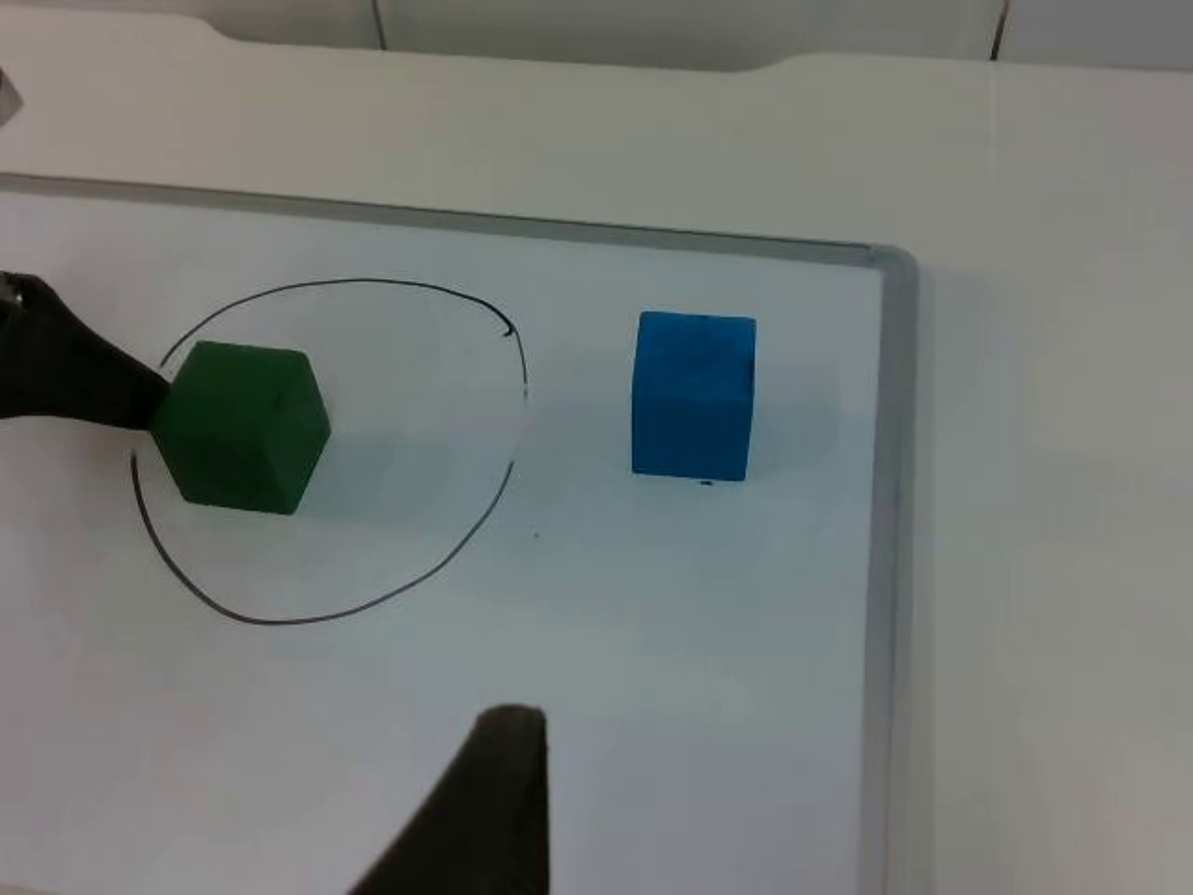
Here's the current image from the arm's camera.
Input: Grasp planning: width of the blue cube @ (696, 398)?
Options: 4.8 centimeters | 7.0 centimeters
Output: 4.8 centimeters
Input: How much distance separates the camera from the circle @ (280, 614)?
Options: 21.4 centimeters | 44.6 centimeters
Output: 44.6 centimeters
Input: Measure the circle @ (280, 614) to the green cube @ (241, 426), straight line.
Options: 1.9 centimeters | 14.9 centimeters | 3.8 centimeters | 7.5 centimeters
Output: 7.5 centimeters
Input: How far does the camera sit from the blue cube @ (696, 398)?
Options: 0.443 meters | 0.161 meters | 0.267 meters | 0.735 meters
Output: 0.443 meters
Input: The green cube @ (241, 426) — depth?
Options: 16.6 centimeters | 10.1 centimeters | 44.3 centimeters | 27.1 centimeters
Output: 44.3 centimeters
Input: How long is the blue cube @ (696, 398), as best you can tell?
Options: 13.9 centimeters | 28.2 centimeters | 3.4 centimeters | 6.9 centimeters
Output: 6.9 centimeters
